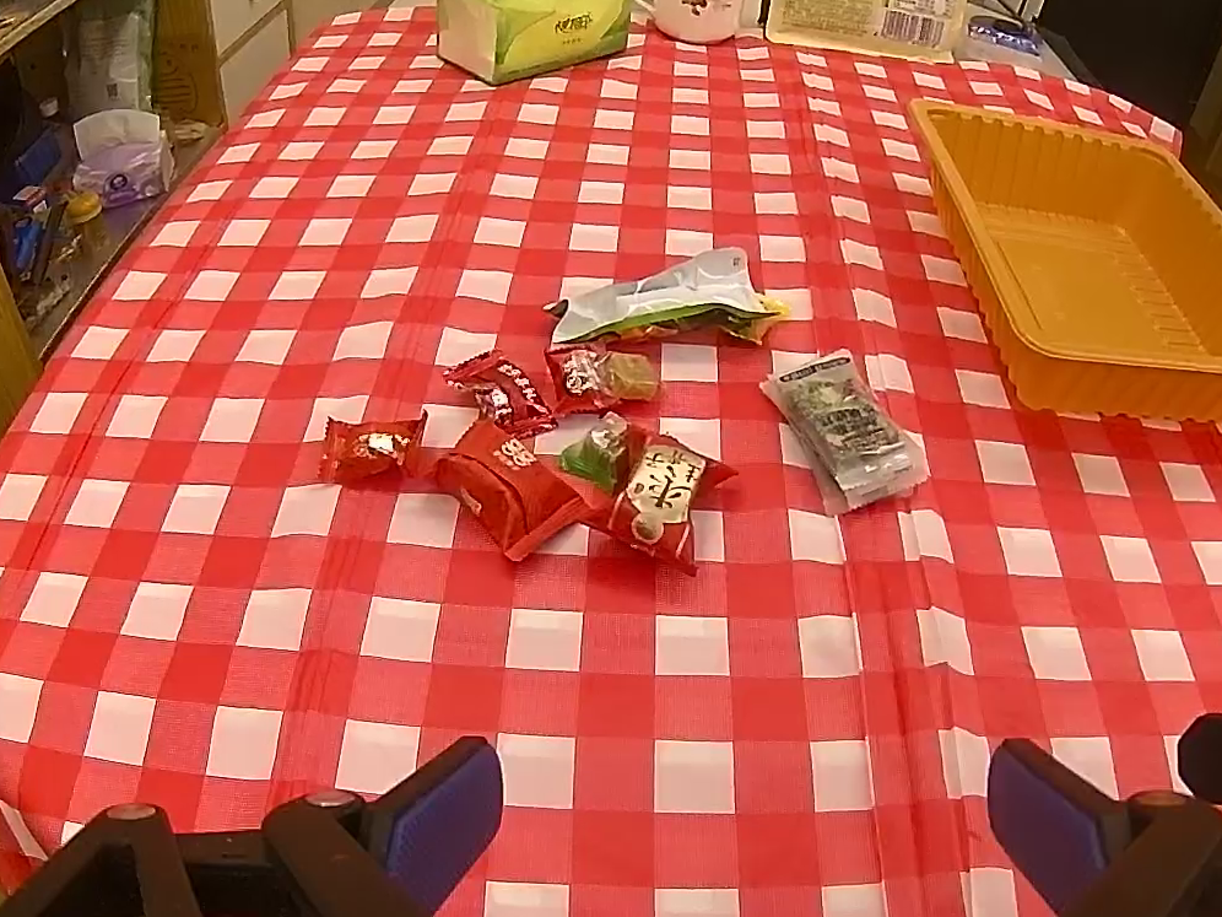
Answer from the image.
Input: Which one is the better candidate to cover up the other by being placed over it, the green tissue pack or the red snack packet at (x=520, y=497)?
Output: the green tissue pack
Input: Suppose the image is cut in two down the middle and only the right piece is saved. Is the part of the orange plastic tray at (x=1120, y=292) in the saved piece?
Output: yes
Input: What sign is the orange plastic tray at (x=1120, y=292)'s horizontal offset from centre if rightward counts as positive, positive or negative?
Output: positive
Input: Would it be wrong to call the green tissue pack the smaller one compared with the red snack packet at (x=520, y=497)?
Output: yes
